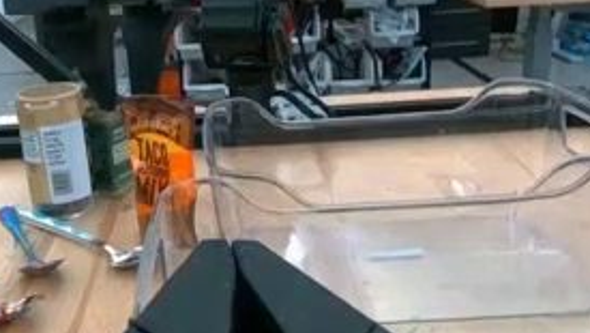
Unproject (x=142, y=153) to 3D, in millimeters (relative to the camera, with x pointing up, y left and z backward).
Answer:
(10, 117, -521)

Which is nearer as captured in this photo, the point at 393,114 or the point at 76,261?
the point at 76,261

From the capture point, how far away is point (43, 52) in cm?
72.4

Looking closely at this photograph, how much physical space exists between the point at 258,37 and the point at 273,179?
0.499ft

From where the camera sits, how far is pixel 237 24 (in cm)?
70.2

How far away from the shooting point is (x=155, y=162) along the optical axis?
51.4cm

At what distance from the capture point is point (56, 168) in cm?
57.1

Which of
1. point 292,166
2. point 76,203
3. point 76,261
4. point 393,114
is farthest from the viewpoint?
point 393,114

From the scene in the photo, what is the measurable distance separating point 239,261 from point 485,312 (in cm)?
38.5

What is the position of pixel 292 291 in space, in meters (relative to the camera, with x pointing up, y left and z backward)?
(-0.015, 0.001, -0.087)

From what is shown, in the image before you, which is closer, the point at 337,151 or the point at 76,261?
the point at 76,261

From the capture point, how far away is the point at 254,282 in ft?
0.291

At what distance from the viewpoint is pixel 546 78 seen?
2708 mm

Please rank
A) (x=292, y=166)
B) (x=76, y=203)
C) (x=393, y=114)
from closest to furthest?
(x=76, y=203) → (x=292, y=166) → (x=393, y=114)

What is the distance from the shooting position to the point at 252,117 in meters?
0.764

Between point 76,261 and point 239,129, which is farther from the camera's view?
point 239,129

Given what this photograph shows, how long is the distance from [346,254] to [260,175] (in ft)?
0.598

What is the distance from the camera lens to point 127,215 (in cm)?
58.8

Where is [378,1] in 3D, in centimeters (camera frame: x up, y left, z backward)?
(52.6, -25.4, -228.2)

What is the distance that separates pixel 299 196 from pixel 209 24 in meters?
0.211

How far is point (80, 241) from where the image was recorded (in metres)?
0.543

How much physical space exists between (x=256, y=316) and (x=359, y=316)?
1.3 centimetres

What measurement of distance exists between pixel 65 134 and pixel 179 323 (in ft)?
1.722
